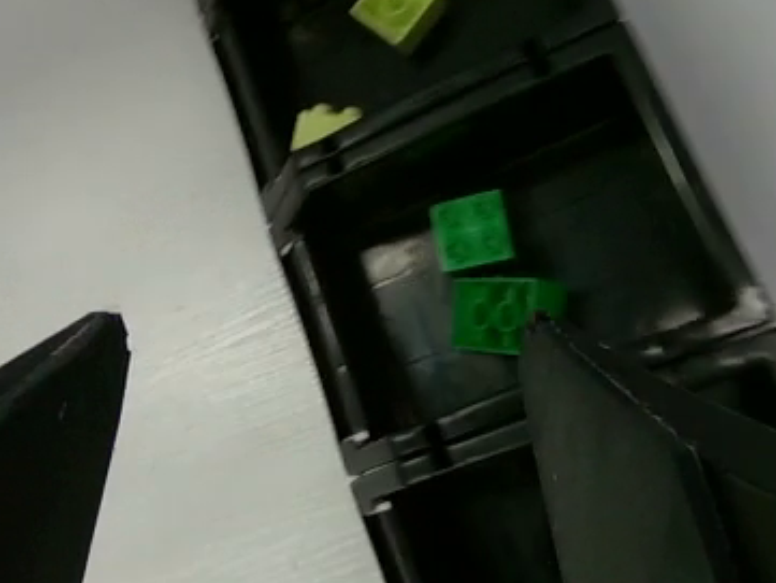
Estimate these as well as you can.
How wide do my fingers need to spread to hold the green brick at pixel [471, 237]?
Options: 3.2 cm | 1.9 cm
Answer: 3.2 cm
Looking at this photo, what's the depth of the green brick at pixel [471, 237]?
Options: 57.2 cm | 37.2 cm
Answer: 37.2 cm
